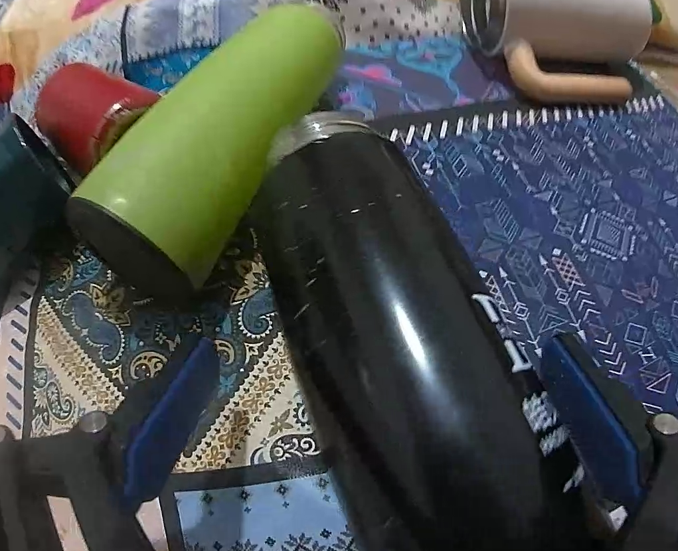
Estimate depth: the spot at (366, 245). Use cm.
approximately 11.0 cm
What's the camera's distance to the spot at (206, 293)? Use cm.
approximately 17.1 cm
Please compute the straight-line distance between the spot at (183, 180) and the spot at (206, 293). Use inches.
approximately 2.1 in
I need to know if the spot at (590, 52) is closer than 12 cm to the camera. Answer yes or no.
no
